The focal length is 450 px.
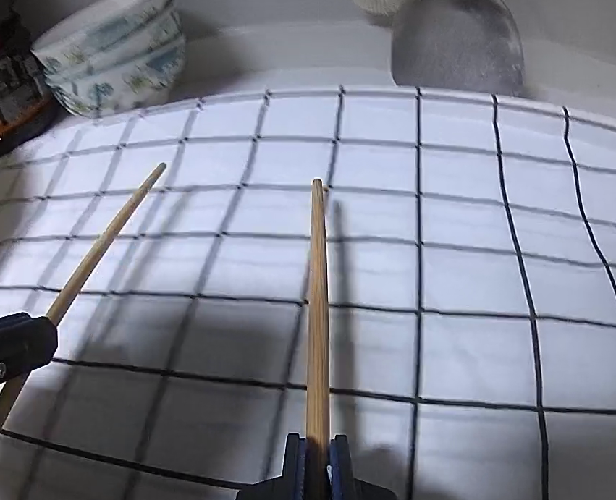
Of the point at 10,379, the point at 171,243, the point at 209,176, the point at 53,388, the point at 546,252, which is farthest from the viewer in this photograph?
the point at 209,176

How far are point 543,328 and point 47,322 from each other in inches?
7.60

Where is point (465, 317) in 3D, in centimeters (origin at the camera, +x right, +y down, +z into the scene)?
(6.2, 2.5, 16.8)

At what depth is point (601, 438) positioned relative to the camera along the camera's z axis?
4.87 inches

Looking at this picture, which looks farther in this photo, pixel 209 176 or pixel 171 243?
pixel 209 176

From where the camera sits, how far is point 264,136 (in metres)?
0.264

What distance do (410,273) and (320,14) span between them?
0.905ft

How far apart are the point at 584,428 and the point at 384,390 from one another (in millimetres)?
77

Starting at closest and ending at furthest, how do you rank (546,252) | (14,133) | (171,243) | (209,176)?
(546,252) → (171,243) → (209,176) → (14,133)

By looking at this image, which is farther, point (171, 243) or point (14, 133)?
point (14, 133)

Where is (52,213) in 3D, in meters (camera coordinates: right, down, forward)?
(-0.162, -0.031, 0.253)

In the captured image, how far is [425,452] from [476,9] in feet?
0.902

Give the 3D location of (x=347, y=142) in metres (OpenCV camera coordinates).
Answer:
(0.023, -0.063, 0.255)

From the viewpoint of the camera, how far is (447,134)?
24.9 centimetres

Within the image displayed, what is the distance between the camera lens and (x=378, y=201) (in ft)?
0.735

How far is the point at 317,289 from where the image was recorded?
0.160 metres

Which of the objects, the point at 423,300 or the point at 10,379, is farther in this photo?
the point at 423,300

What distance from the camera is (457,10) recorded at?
0.843ft

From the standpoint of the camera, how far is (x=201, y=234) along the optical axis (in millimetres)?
218

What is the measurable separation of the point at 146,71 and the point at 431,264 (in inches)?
9.68

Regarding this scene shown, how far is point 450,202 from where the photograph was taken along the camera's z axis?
8.68 inches

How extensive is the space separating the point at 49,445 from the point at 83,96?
25.2 centimetres

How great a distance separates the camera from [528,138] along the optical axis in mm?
241
